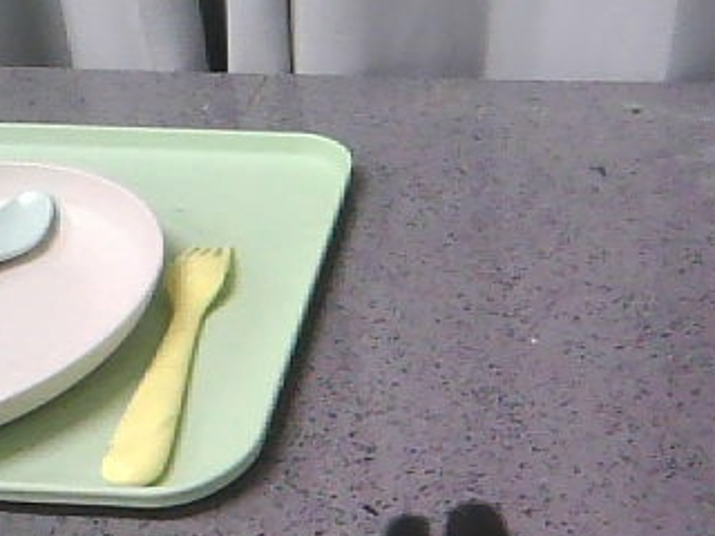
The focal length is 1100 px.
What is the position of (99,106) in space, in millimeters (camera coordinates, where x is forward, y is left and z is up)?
(661, 150, 95)

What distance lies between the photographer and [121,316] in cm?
46.6

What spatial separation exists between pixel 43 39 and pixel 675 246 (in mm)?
454

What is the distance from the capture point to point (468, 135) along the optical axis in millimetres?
607

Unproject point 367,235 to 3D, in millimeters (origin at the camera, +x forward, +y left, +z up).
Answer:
(525, -5, 15)

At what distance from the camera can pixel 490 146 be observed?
1.947 feet

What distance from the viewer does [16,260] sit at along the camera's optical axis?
1.681 ft

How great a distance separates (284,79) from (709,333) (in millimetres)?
332

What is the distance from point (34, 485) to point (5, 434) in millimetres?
45

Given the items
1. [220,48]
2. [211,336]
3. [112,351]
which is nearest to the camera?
[112,351]

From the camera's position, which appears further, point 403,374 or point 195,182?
point 195,182

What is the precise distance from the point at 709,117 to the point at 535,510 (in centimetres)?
31.9

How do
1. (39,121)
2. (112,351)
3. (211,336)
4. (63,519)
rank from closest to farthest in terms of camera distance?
(63,519) < (112,351) < (211,336) < (39,121)

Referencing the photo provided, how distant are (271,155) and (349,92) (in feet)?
0.301

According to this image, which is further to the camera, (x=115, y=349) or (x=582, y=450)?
(x=115, y=349)

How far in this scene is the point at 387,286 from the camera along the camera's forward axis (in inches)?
19.23

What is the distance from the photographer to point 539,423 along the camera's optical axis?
0.408 meters

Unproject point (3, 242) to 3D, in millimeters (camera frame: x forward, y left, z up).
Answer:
(514, 160, 11)

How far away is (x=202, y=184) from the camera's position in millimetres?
570

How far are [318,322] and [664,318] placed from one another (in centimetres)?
14.7

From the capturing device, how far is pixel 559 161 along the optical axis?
57.5 cm

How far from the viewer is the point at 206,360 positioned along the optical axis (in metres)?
0.447

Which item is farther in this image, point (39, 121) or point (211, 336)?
point (39, 121)
